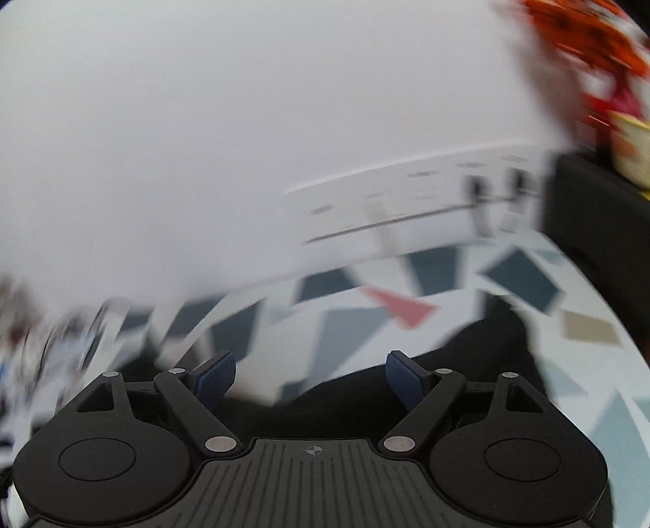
Okay, the patterned tablecloth located at column 349, row 321 versus the spot at column 304, row 291: which one's closer to the camera? Reply in plain English. The patterned tablecloth located at column 349, row 321 is in front.
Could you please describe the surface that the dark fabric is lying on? A white surface with colourful geometric shapes.
Quick one: depth of the spot at column 138, row 109 (inches)? Reply in plain English. Approximately 16.2 inches.
distance the spot at column 183, row 474 and the spot at column 404, row 362
[inches] Reply in plain English. I get 3.4 inches.
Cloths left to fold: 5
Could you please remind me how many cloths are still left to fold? There are 5 cloths left to fold.
Let me check the distance from the spot at column 181, row 63 to the patterned tablecloth located at column 349, row 321. [inches] Reply in plain English. Looks like 19.4 inches.
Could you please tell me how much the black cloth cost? I'm sorry, but the photo can't show what the black cloth cost.
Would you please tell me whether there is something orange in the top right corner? Yes, there is something bright orange in the top right corner.
